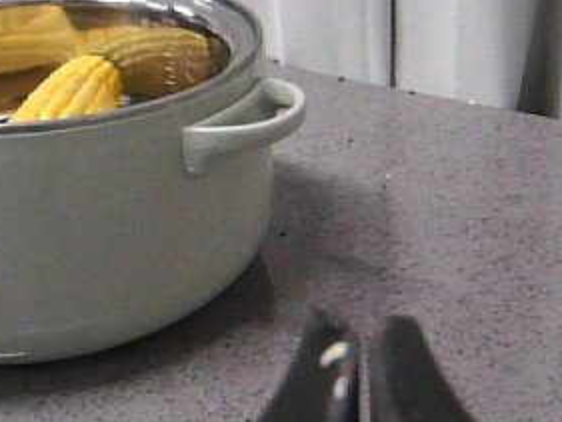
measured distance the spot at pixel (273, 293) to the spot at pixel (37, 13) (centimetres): 23.5
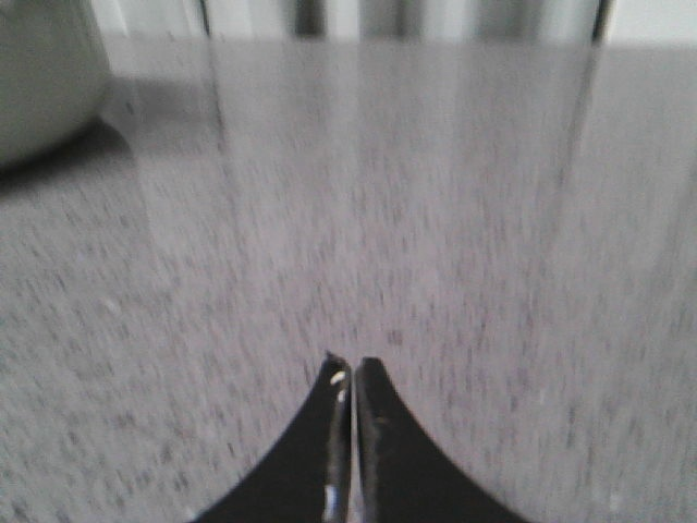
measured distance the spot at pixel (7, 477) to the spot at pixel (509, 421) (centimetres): 15.6
